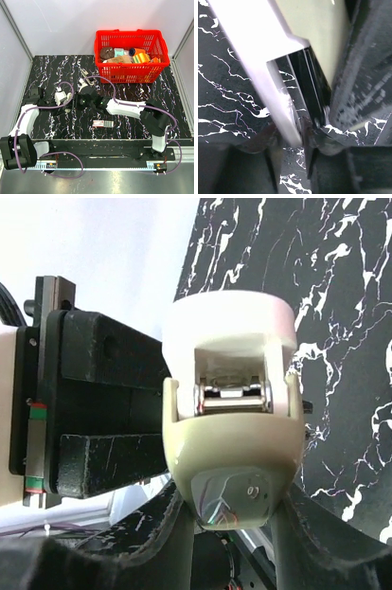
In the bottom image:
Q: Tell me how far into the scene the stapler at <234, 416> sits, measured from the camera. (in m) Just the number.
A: 0.089
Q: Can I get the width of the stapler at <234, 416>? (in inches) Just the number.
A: 1.4
